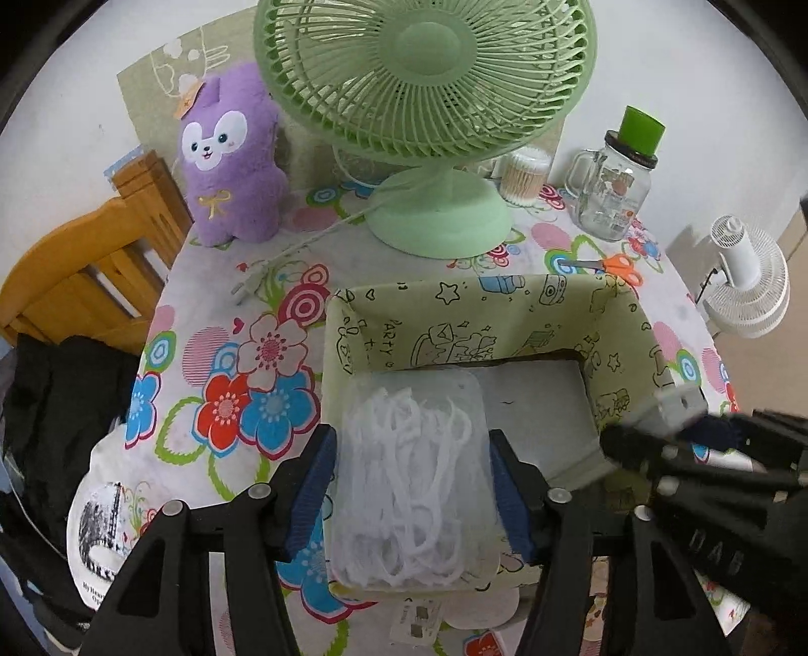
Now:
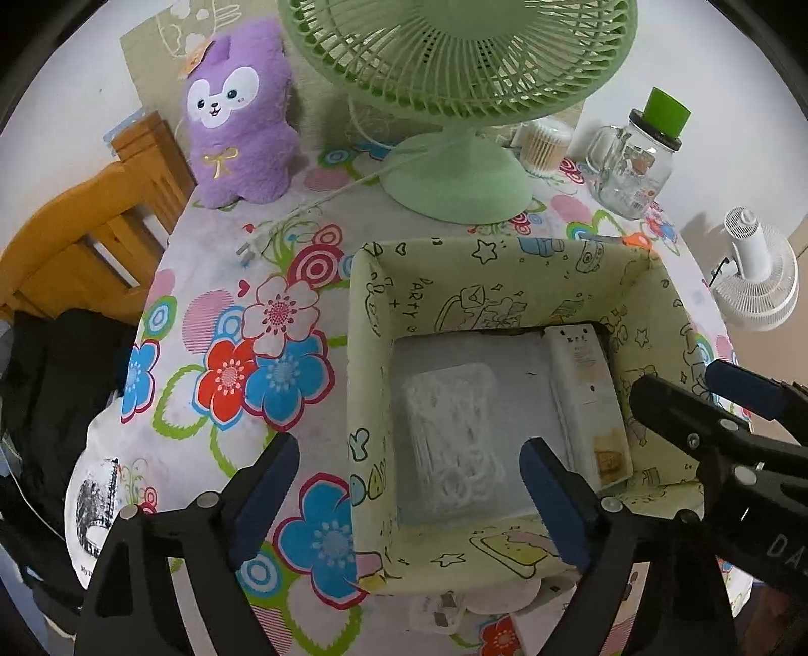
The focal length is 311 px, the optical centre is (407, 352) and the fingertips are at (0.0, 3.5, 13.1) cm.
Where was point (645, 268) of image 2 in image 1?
[612, 295]
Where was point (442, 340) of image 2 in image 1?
[418, 374]
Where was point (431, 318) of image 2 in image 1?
[405, 355]
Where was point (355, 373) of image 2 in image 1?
[328, 409]
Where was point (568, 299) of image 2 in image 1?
[537, 331]
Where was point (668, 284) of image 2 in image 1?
[636, 308]
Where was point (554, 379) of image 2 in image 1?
[527, 407]
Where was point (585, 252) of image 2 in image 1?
[547, 286]
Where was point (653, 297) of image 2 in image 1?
[622, 322]
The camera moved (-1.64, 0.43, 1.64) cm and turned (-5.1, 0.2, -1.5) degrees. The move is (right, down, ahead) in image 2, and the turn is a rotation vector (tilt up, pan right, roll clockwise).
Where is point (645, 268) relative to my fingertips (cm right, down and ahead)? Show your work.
In image 1: (612, 295)
Lens distortion: too large to triangulate
Estimated depth ≈ 15.4 cm
Right of the camera ≈ 15.6 cm
Down from the camera ≈ -5.5 cm
From the fingertips = (right, down, depth) − fingertips = (15.6, -5.5, 15.4) − (0.0, 3.5, 13.1) = (15.6, -9.0, 2.3) cm
Would the fingertips close on that exact spot? no
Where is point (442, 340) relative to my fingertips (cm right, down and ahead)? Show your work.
In image 1: (418, 374)
Lens distortion: small
With the camera's turn undone = (418, 374) rotated by (5.1, -0.2, 1.5) degrees = (417, 347)
Shift in x = 417 − 442 = -25 px
Pixels from centre = 417 − 407 = 10 px
Depth = (focal length × move right − pixels from centre × move ahead) ÷ shift = (311 × (-1.64) − 10 × 1.64) ÷ (-25) = (-510.04 − 16.4) ÷ (-25) = -526.44 ÷ (-25) = 21.1 cm
Right of the camera = (x − centre x) × depth ÷ focal length = (442 − 407) × 21.1 ÷ 311 = 2.4 cm
Down from the camera = (y − centre y) × depth ÷ focal length = (340 − 352) × 21.1 ÷ 311 = -0.8 cm
From the fingertips = (right, down, depth) − fingertips = (2.4, -0.8, 21.1) − (0.0, 3.5, 13.1) = (2.4, -4.3, 8.0) cm
Would the fingertips close on that exact spot? no
